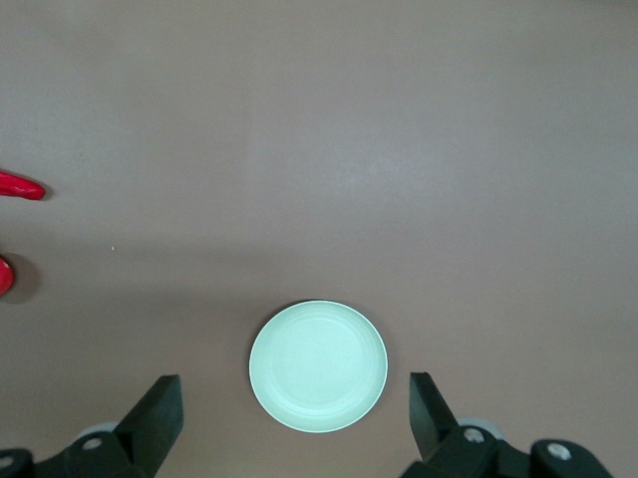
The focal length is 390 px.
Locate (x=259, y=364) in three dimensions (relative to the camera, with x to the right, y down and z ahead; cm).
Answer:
(-10.0, 20.2, 62.3)

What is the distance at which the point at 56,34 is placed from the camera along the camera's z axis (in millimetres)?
578

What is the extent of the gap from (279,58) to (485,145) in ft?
1.159

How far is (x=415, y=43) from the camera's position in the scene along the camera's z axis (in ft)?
1.953

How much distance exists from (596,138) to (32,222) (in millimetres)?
915

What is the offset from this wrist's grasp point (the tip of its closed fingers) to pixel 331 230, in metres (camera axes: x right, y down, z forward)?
(0.027, -0.076, 0.459)

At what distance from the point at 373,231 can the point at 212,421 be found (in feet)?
1.381

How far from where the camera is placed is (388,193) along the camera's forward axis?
0.619 metres

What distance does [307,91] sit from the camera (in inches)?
23.53

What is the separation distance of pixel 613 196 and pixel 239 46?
64.9cm

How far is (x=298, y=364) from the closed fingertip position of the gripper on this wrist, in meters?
0.495

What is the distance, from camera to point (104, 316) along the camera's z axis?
626 mm

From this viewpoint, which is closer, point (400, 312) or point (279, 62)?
point (279, 62)

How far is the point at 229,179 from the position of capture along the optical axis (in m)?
0.609

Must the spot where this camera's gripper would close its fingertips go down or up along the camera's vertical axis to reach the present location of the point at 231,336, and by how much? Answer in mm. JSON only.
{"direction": "down", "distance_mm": 98}

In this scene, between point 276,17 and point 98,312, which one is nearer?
point 276,17

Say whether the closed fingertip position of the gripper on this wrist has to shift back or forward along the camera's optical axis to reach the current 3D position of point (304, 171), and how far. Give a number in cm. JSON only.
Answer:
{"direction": "forward", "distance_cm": 44.7}

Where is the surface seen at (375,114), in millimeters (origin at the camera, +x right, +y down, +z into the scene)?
(84, -199, 605)

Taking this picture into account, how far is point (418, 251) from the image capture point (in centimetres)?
63.0

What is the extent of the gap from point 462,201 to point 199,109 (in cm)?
44.0

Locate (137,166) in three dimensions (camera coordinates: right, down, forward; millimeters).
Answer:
(-290, -116, 602)

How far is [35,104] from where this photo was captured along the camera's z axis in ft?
1.927

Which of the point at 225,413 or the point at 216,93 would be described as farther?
the point at 225,413

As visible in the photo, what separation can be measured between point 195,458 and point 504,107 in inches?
30.67

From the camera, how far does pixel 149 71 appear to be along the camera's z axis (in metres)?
0.587
